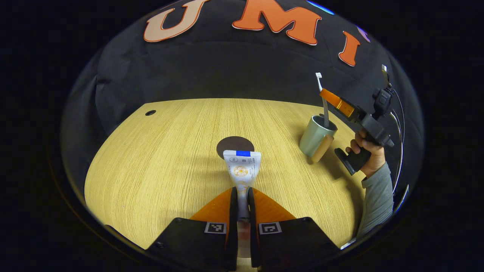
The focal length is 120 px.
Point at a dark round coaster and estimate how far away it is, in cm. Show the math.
Position in the image: (234, 142)
Edges: (216, 150), (250, 141)
Size in the image = √((250 − 216)² + (150 − 141)²) = 35 px
Physical size ≈ 9.7 cm
Depth = focal length × physical size ÷ size in the image = 120 × 9.7 ÷ 35 = 33.3 cm
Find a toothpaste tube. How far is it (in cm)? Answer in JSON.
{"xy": [242, 161], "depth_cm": 13.9}
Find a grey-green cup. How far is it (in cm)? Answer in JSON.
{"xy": [316, 131], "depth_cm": 26.5}
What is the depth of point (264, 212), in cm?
8.3
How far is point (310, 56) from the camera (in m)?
0.387
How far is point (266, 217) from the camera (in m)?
0.075
